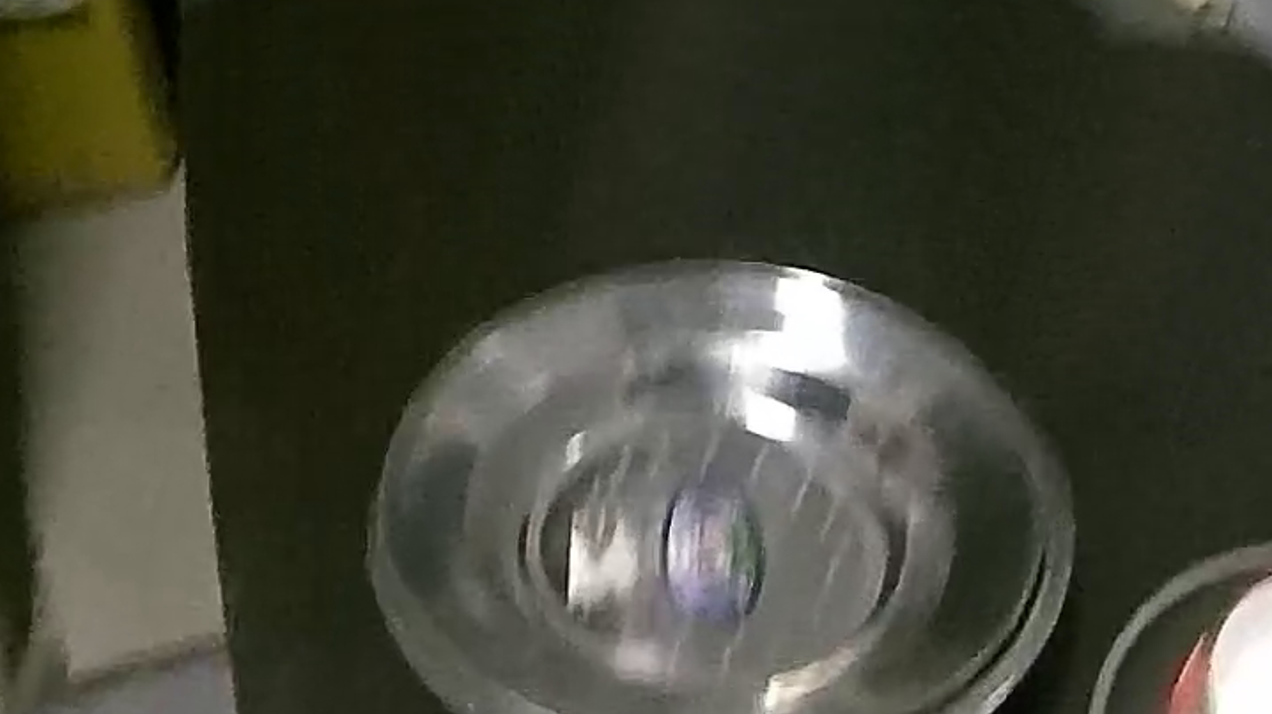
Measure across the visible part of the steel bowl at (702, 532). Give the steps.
Actual size ≈ 16.6 cm
Opposite edges: (371, 534), (1070, 534)
Size in the image = 1070 − 371 = 699 px
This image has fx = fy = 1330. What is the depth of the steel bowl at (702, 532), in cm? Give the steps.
Distance from the camera = focal length × actual size / size in the image = 1330 × 16.6 / 699 = 31.6 cm
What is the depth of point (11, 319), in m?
1.649
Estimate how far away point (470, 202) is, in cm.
45.2
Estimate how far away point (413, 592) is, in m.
0.295
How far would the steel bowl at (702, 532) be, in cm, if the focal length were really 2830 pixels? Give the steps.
Distance from the camera = focal length × actual size / size in the image = 2830 × 16.6 / 699 = 67.2 cm
